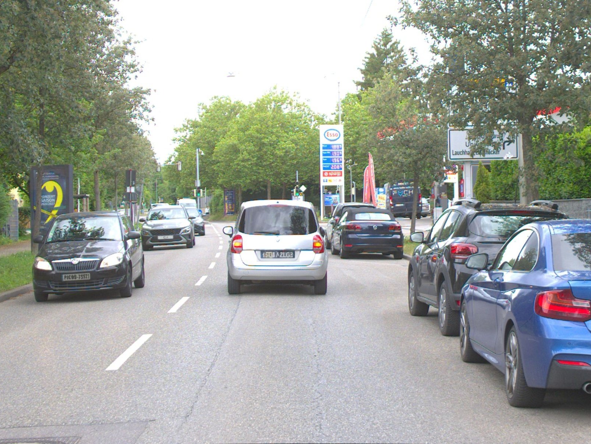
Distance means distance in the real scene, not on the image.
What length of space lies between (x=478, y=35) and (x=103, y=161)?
63.8 ft

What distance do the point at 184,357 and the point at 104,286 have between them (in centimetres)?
916

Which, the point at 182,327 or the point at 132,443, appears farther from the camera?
the point at 182,327

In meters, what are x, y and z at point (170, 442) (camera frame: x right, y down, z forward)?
(-0.80, 1.41, 8.15)

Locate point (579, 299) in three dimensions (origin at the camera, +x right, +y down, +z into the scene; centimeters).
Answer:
(197, 54, 877)

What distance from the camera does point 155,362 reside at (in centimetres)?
1223

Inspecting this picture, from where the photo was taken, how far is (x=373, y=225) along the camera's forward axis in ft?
113

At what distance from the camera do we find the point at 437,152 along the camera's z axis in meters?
41.6

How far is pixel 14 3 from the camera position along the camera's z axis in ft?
68.1

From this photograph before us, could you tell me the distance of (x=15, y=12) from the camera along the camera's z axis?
20900mm

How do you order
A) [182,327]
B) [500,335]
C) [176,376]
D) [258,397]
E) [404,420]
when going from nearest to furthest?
1. [404,420]
2. [258,397]
3. [500,335]
4. [176,376]
5. [182,327]

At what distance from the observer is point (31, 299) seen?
73.4ft

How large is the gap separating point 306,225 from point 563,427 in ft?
37.6

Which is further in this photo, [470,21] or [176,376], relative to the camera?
[470,21]

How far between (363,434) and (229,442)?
0.94m

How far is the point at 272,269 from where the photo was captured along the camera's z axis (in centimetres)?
1985

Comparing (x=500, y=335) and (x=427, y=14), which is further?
(x=427, y=14)

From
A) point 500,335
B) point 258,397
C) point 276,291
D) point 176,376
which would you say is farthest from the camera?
point 276,291

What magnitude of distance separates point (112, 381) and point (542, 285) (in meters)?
3.97

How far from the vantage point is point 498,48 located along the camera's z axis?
25.1 meters

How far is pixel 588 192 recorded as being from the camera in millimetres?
34105

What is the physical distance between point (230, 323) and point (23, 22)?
8.53 meters

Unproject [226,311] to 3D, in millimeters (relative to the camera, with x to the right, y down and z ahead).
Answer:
(-960, 1239, 17717)
